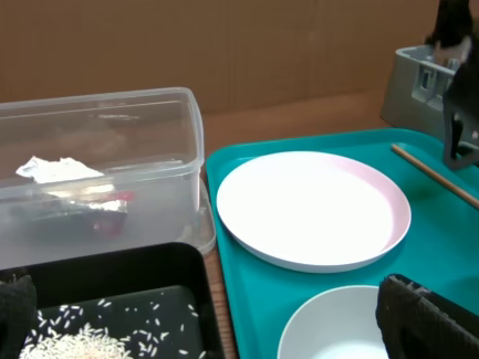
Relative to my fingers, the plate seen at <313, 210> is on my right.
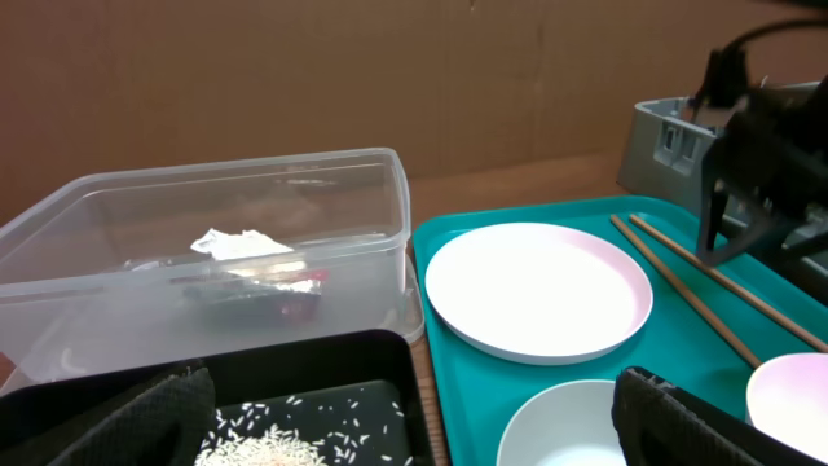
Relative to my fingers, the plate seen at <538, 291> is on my right.
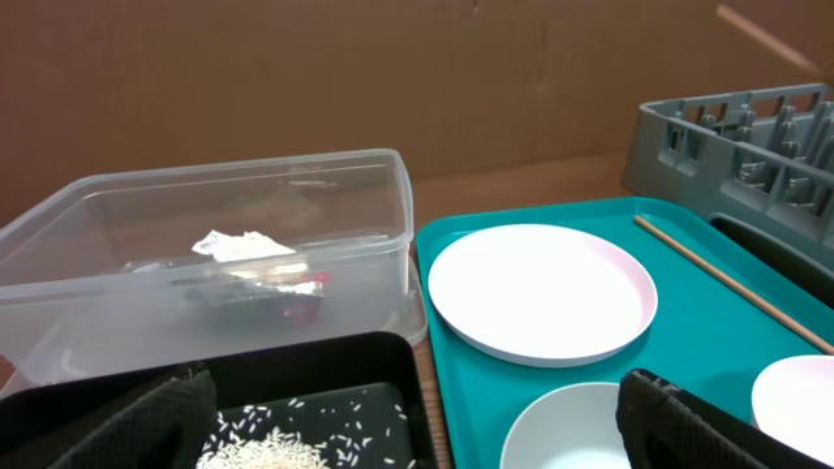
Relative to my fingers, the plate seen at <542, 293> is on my right.
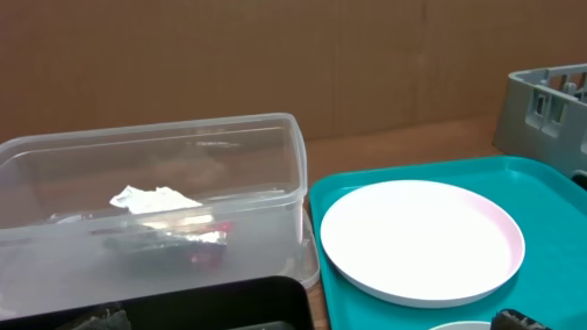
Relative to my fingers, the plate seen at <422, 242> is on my right.
